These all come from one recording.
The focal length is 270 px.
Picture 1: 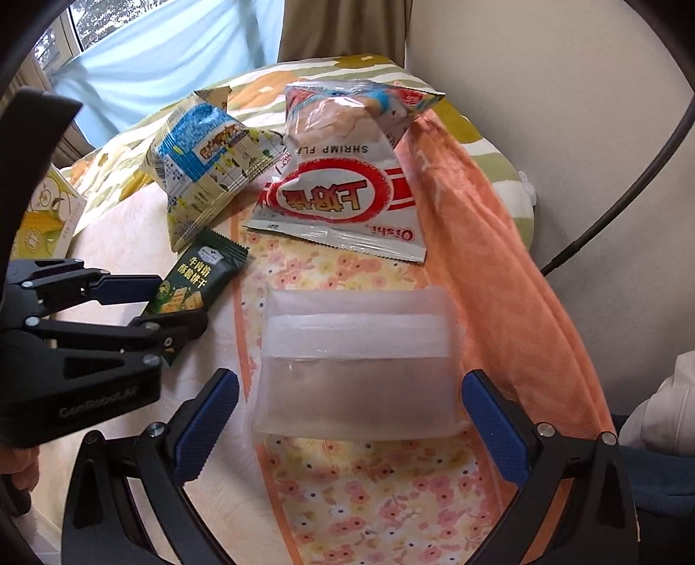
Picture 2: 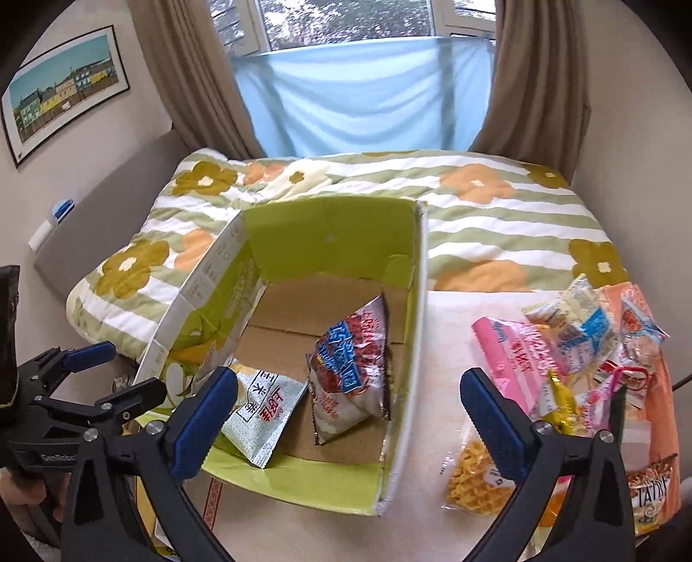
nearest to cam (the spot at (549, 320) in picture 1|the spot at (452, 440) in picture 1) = the spot at (549, 320) in picture 1
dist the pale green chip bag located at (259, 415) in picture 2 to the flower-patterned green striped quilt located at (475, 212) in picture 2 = 769 millimeters
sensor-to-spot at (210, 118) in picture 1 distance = 133 millimeters
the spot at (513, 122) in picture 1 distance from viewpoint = 498 millimeters
